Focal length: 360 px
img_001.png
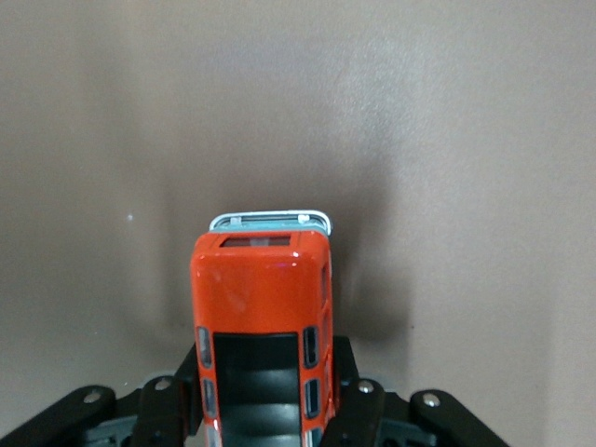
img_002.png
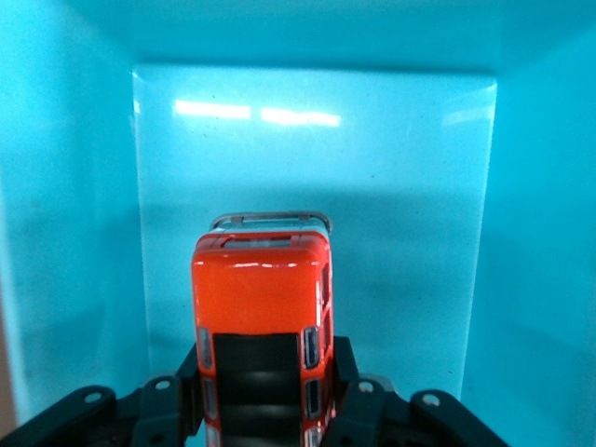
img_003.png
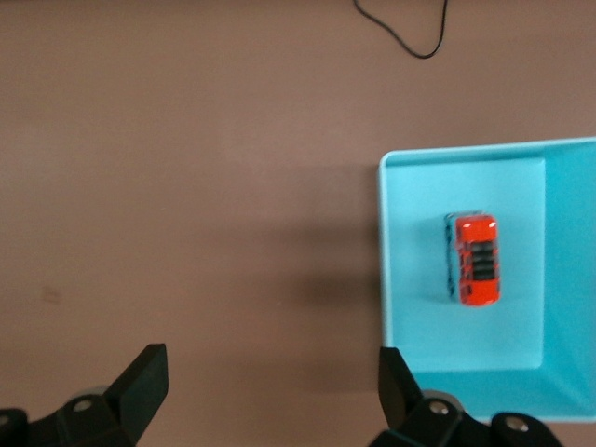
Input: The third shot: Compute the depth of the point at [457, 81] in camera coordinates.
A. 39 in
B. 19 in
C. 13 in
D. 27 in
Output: B
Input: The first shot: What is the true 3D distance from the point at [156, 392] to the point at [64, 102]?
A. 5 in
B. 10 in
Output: A
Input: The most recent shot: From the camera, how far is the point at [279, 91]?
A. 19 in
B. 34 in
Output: A
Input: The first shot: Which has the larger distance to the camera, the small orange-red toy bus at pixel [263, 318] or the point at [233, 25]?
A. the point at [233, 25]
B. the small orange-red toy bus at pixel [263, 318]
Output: A
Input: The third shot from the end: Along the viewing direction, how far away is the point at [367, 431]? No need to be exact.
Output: 4 in.
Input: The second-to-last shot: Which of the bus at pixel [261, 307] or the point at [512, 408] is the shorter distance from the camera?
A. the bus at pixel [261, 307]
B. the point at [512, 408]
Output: A
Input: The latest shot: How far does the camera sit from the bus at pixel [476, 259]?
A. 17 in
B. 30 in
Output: A
